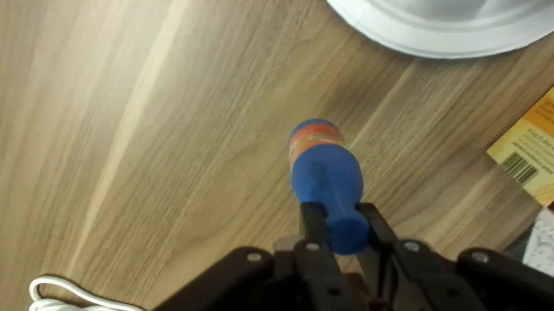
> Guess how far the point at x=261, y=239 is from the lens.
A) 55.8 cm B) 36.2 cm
B) 36.2 cm
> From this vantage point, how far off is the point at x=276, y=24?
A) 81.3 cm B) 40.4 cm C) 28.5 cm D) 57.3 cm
C) 28.5 cm
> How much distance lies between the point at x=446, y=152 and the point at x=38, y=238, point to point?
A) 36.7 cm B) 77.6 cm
A) 36.7 cm
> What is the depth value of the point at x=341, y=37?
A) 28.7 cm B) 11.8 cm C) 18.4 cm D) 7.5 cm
A) 28.7 cm
